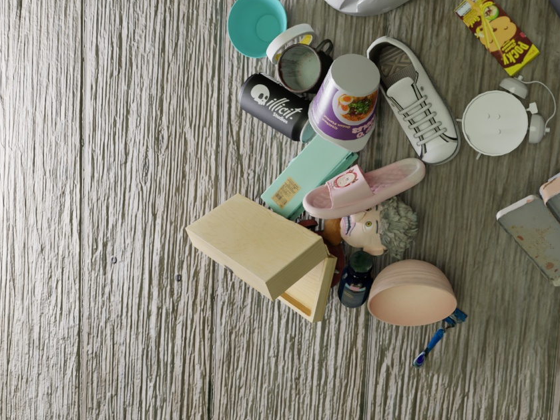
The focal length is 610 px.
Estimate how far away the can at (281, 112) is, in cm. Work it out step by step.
Edge pixels: (240, 88), (314, 132)
True size parallel to the image plane ≈ 15.9 cm
Size in the image = sqrt((314 - 240)^2 + (132 - 88)^2) = 86 px
Depth = focal length * true size / size in the image = 610 * 15.9 / 86 = 112.8 cm
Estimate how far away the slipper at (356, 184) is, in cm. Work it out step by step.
Edge pixels: (306, 211), (421, 160)
True size parallel to the image plane ≈ 21.7 cm
Size in the image = sqrt((421 - 306)^2 + (211 - 160)^2) = 126 px
Depth = focal length * true size / size in the image = 610 * 21.7 / 126 = 105.1 cm
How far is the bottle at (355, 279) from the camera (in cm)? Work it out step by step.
Edge pixels: (365, 252), (347, 307)
True size parallel to the image plane ≈ 10.2 cm
Size in the image = sqrt((365 - 347)^2 + (307 - 252)^2) = 58 px
Depth = focal length * true size / size in the image = 610 * 10.2 / 58 = 107.3 cm
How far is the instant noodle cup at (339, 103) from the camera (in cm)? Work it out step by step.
Edge pixels: (370, 60), (329, 141)
True size parallel to the image plane ≈ 15.3 cm
Size in the image = sqrt((370 - 329)^2 + (141 - 60)^2) = 91 px
Depth = focal length * true size / size in the image = 610 * 15.3 / 91 = 102.6 cm
